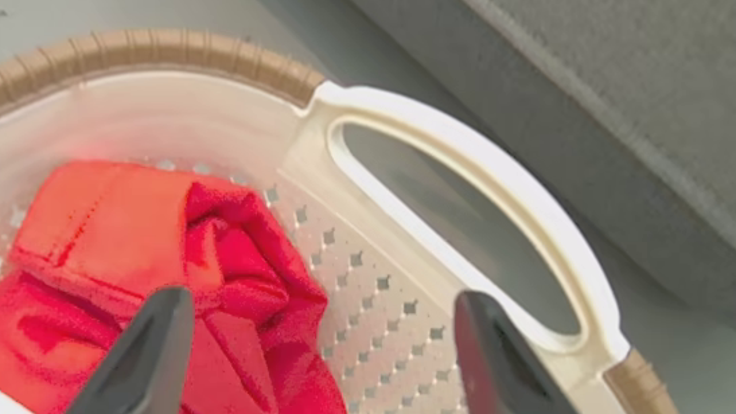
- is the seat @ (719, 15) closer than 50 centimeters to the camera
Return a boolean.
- True
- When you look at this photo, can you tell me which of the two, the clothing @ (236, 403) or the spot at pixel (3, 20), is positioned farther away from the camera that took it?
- The spot at pixel (3, 20) is deeper.
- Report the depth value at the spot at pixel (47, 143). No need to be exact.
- Close to 18 centimeters.
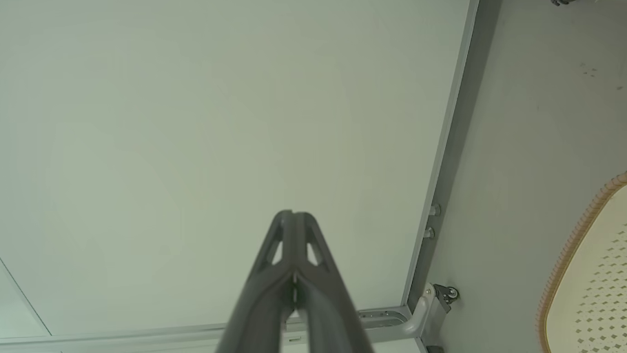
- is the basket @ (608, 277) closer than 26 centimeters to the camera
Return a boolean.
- False
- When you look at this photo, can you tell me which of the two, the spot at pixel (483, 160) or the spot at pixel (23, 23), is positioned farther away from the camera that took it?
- The spot at pixel (483, 160) is deeper.
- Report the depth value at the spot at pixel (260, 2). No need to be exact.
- Close to 65 centimeters.
